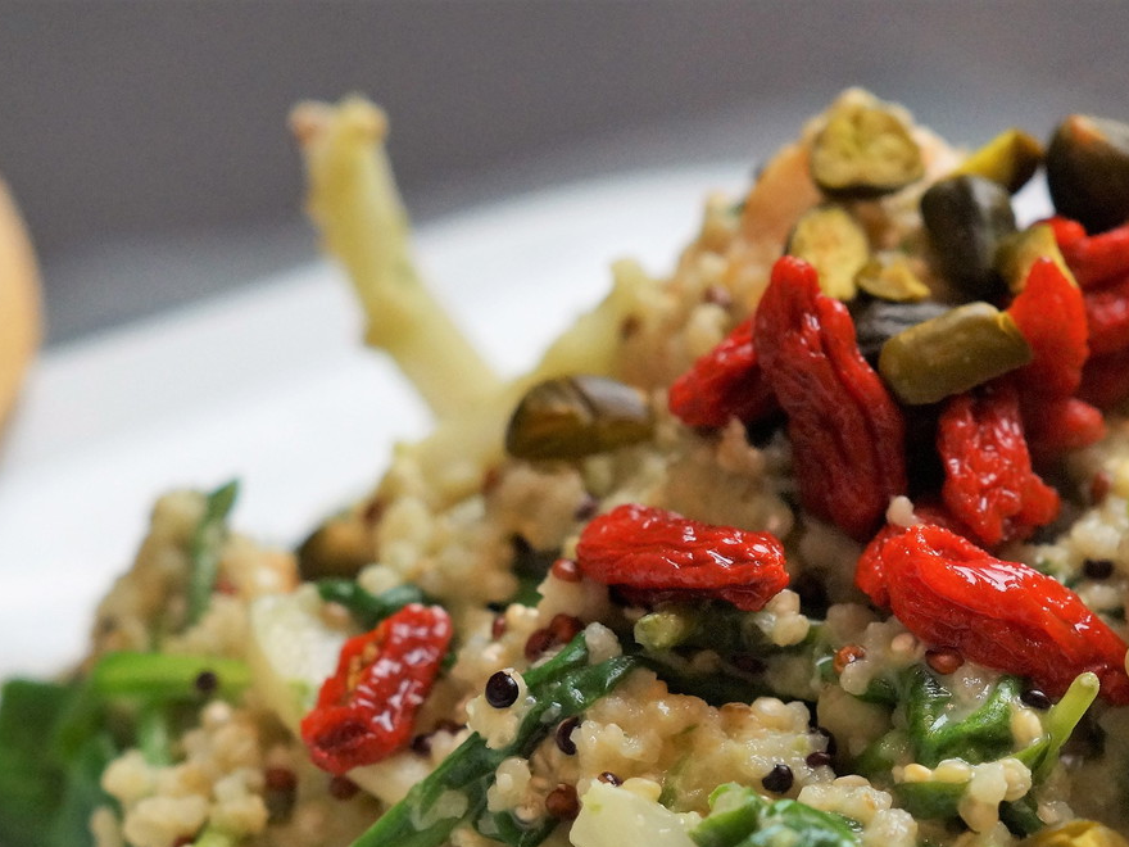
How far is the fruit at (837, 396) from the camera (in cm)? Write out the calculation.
Endpoints: (782, 256), (873, 534)
Physical size ≈ 2.2 cm
Size in pixels = sqrt((873 - 782)^2 + (534 - 256)^2) = 293 px
Focal length ≈ 4800 px
Distance = focal length * physical size / size in pixels = 4800 * 2.2 / 293 = 36.0 cm
